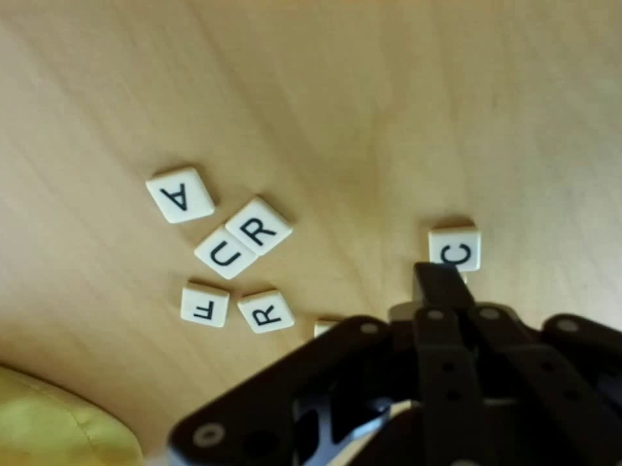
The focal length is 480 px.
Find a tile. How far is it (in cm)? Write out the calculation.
Position in the image: (181, 194)
Opposite edges: (169, 173), (192, 219)
Size in pixels = sqrt((192 - 169)^2 + (219 - 173)^2) = 51 px
Physical size: about 1.9 cm
Depth = focal length * physical size / size in pixels = 480 * 1.9 / 51 = 17.9 cm
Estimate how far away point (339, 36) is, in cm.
14.1
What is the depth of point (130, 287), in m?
0.20
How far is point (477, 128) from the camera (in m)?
0.15
